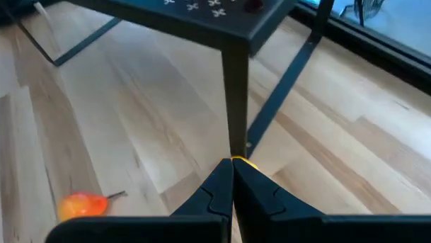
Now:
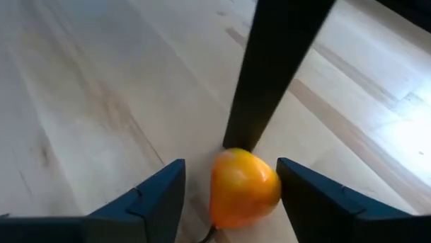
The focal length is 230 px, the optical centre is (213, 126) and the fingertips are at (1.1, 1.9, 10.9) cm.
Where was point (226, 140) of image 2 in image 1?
[231, 151]
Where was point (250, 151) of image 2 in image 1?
[245, 158]
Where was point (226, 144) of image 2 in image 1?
[232, 153]
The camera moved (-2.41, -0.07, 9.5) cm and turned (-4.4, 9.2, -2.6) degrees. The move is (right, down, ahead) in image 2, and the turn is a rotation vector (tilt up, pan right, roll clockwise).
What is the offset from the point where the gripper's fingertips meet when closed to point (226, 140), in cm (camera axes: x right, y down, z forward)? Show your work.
Same point in image 1: (231, 151)
Lens distortion: small
Corrected for the turn = (231, 151) rotated by (4.4, -9.2, 2.6) degrees = (193, 133)
Parallax in x = 193 - 226 = -33 px
Pixels from centre = 193 - 213 = -20 px
Depth = (focal length * move right - pixels from centre * move ahead) / parallax = (230 * (-2.41) - (-20) * 9.5) / (-33) = (-554.3 - (-190)) / (-33) = -364.3 / (-33) = 11.0 cm
Right of the camera = (x - centre x) * depth / focal length = (226 - 213) * 11.0 / 230 = 0.6 cm
Down from the camera = (y - centre y) * depth / focal length = (140 - 126) * 11.0 / 230 = 0.7 cm
From the fingertips = (right, down, depth) - fingertips = (0.6, 0.7, 11.0) - (1.1, 1.9, 10.9) = (-0.5, -1.2, 0.1) cm
Would the fingertips close on that exact spot? maybe
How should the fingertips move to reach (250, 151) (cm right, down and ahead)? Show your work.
Same point in image 1: (245, 158)
Lens distortion: small
Corrected for the turn = (245, 158) rotated by (4.4, -9.2, 2.6) degrees = (207, 140)
Parallax in x = 207 - 250 = -43 px
Pixels from centre = 207 - 213 = -6 px
Depth = (focal length * move right - pixels from centre * move ahead) / parallax = (230 * (-2.41) - (-6) * 9.5) / (-43) = (-554.3 - (-57)) / (-43) = -497.3 / (-43) = 11.6 cm
Right of the camera = (x - centre x) * depth / focal length = (250 - 213) * 11.6 / 230 = 1.9 cm
Down from the camera = (y - centre y) * depth / focal length = (151 - 126) * 11.6 / 230 = 1.3 cm
From the fingertips = (right, down, depth) - fingertips = (1.9, 1.3, 11.6) - (1.1, 1.9, 10.9) = (0.8, -0.6, 0.7) cm
Would the fingertips close on that exact spot? maybe
